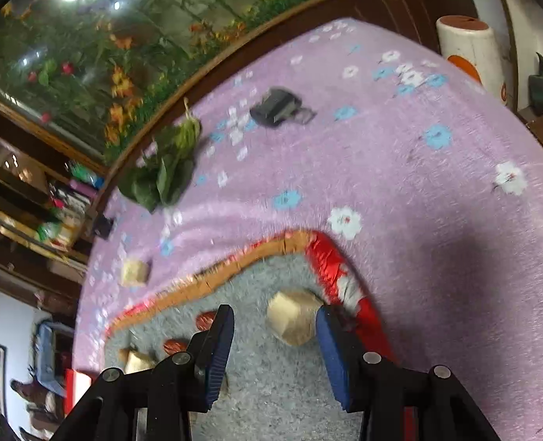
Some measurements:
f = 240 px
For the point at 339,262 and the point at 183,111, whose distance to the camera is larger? point at 183,111
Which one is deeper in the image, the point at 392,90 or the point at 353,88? point at 353,88
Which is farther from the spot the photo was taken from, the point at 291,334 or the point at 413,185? point at 413,185
